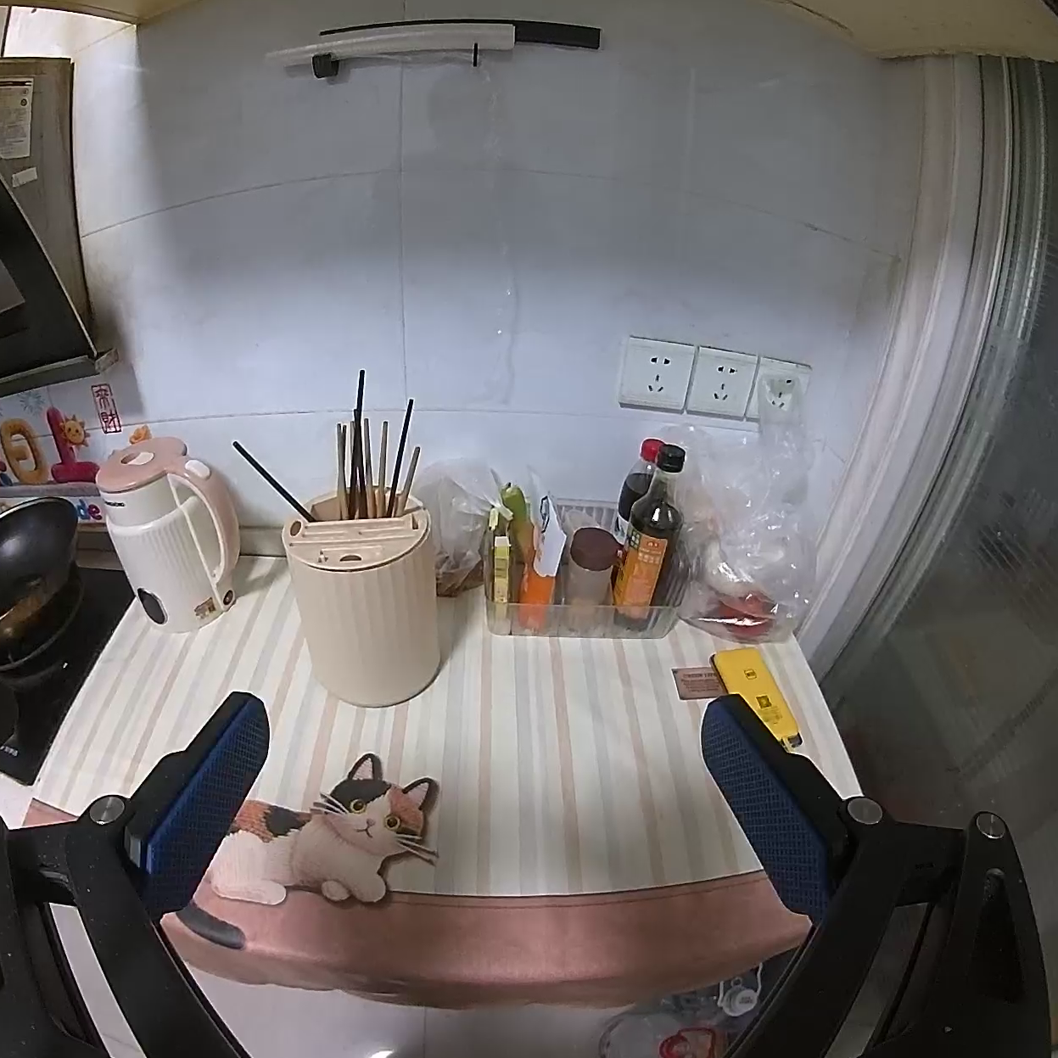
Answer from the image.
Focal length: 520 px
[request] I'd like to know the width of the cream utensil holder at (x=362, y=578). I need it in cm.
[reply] 13.8cm.
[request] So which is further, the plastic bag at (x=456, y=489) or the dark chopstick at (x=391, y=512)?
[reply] The plastic bag.
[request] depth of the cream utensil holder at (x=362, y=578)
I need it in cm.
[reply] 45.3cm.
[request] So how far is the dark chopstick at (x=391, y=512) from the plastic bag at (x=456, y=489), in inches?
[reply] 5.4in.
